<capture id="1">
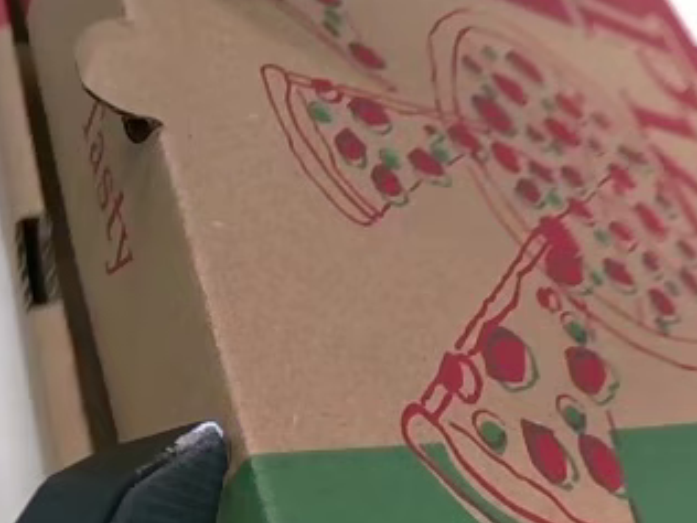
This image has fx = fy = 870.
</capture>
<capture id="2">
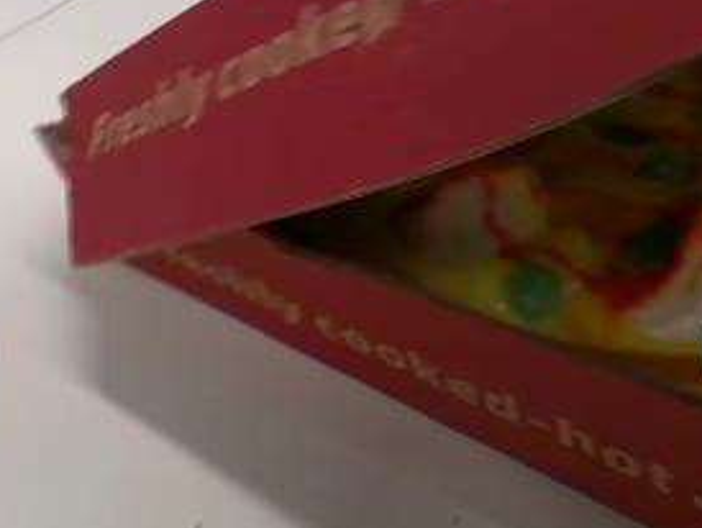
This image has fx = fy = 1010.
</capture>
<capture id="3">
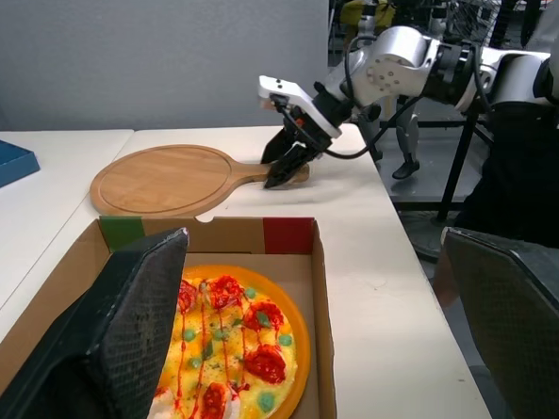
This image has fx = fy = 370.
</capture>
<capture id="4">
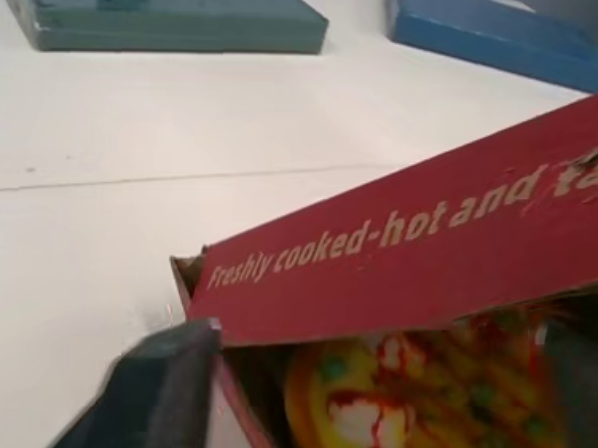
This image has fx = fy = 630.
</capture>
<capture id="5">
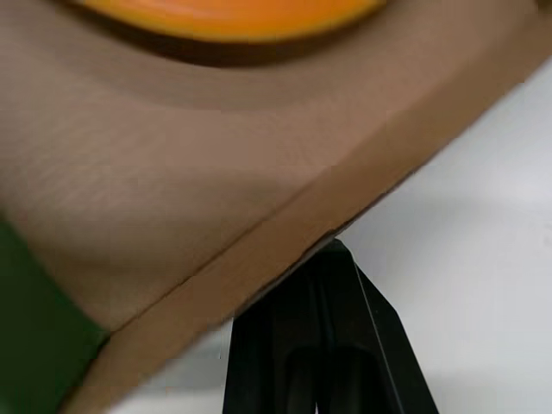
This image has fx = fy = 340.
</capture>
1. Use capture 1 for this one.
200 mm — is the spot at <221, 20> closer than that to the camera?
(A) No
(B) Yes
B
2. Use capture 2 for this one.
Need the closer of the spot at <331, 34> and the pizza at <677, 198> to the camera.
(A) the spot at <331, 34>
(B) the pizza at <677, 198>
A
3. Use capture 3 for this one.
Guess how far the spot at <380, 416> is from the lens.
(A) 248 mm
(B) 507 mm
A
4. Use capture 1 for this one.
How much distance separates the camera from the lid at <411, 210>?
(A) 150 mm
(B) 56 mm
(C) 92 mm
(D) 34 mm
A
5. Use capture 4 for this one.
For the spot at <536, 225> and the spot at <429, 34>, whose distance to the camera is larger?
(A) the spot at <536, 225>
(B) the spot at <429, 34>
B
